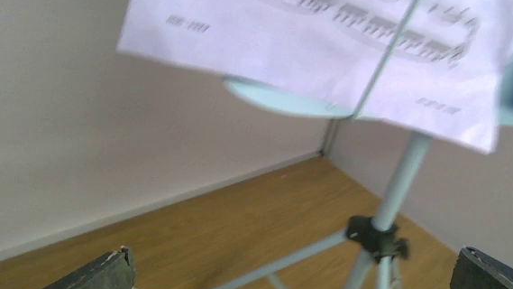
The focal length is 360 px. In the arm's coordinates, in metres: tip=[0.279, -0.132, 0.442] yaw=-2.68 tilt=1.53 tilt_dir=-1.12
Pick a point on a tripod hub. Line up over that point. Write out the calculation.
Tripod hub: pixel (374, 235)
Going straight down, the gripper lands: below the image
Error right in the image ≈ 0.131 m
Error up in the image ≈ 0.218 m
Image right, in the arm's axes = (cos(yaw), sin(yaw)) = (cos(-2.68), sin(-2.68)) = (-0.895, -0.445)
Image up, in the arm's axes = (-sin(yaw), cos(yaw)) = (0.445, -0.895)
Move = error right * image right + error up * image up = 0.131 * (-0.895, -0.445) + 0.218 * (0.445, -0.895) = (-0.020, -0.253) m
New position = tip + move = (0.279, -0.132) + (-0.020, -0.253) = (0.259, -0.385) m
Distance to move = sqrt((-0.020)^2 + (-0.253)^2) = 0.254 m
Lined up to begin with (within 0.02 m)? 0.254 >= 0.02, so no
